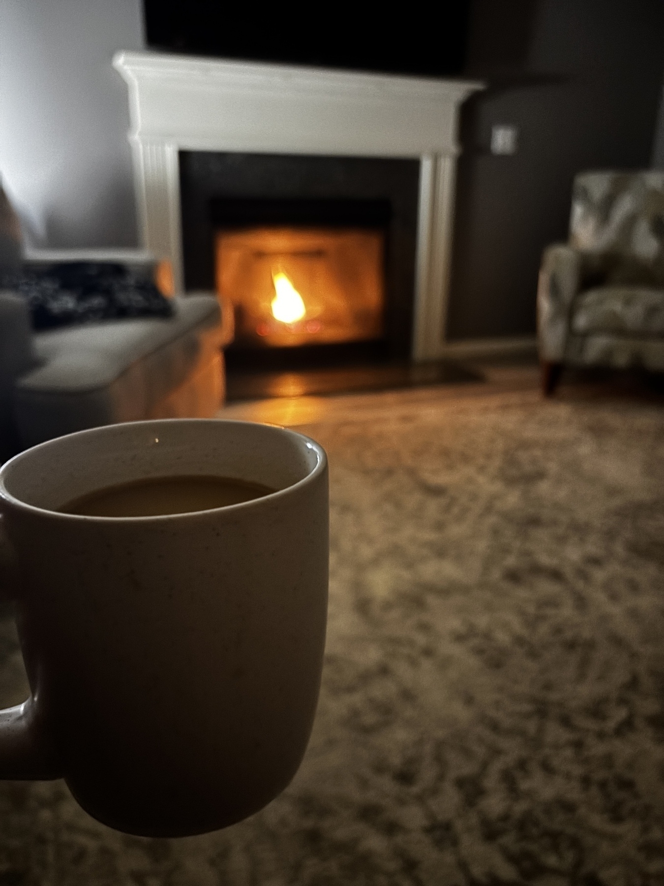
Query: How far is the white fireplace mantel from me, looking through this camera in centimeters?
Result: 418 cm or so.
Query: Which lies at a shorter distance from the camera: the black fireplace surround or the sofa cushion at (110, 369)?
Result: The sofa cushion is closest.
Query: What is the depth value of the surface at (250, 761) in centimeters?
Result: The camera is 156 cm from the surface at (250, 761).
Query: Say the depth of the glowing firebox. [centimeters]
Result: I'd say 461 cm.
Query: How far apart are the surface at (487, 248) and the sofa cushion at (110, 369) in real space, point to point in centimeters?
Result: approx 280 cm
